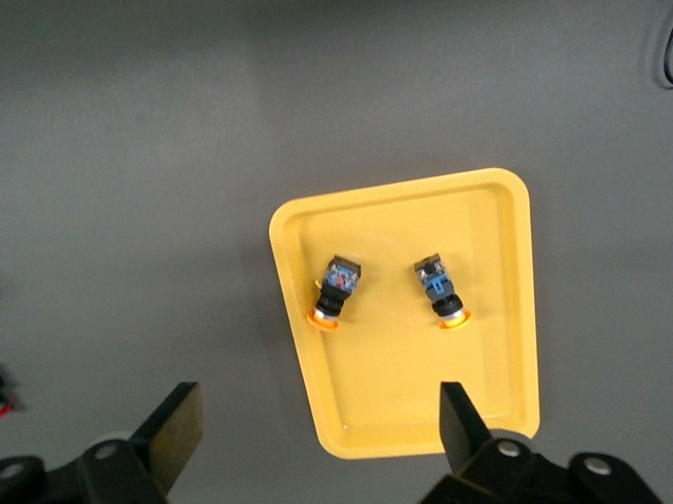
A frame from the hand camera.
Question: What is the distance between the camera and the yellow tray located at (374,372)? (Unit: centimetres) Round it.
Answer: 51 cm.

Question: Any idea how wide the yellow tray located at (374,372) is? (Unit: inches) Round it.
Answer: 10 in.

